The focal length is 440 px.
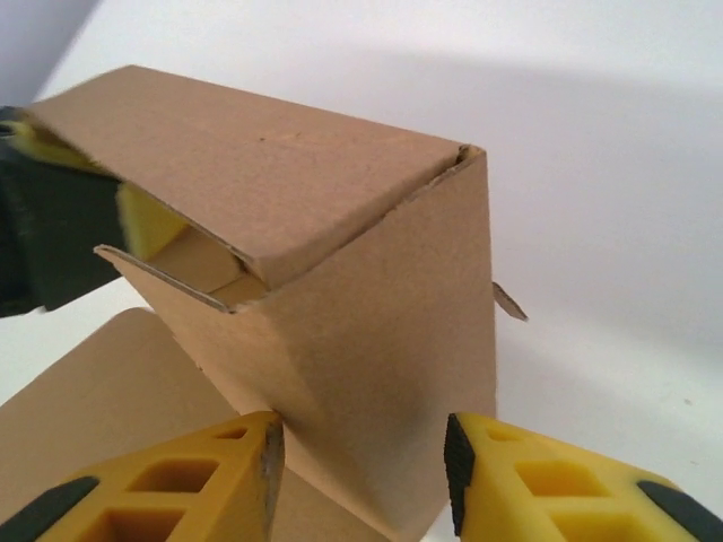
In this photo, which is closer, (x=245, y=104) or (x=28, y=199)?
(x=245, y=104)

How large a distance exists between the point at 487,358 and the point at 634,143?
0.685 ft

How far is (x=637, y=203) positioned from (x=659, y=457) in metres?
0.128

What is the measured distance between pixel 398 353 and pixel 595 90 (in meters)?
0.261

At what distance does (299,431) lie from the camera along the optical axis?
0.316 ft

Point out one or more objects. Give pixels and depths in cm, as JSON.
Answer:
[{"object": "paper box", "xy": [373, 316], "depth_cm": 7.3}]

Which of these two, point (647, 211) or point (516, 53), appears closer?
point (647, 211)

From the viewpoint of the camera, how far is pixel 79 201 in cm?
14.5

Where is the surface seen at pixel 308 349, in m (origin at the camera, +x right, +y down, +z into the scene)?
(-0.008, 0.012, 0.067)

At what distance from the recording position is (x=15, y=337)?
0.427 meters

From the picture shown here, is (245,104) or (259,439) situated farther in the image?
(245,104)

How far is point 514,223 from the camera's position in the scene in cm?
26.2

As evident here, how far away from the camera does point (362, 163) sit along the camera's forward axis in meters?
0.072

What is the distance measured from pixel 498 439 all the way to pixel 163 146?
0.091 meters

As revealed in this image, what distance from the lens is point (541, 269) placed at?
0.247 m

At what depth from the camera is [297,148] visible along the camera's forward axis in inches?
3.16

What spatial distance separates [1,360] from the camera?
0.424m

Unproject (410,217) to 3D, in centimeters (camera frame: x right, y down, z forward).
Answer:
(0.7, -0.8, 6.9)
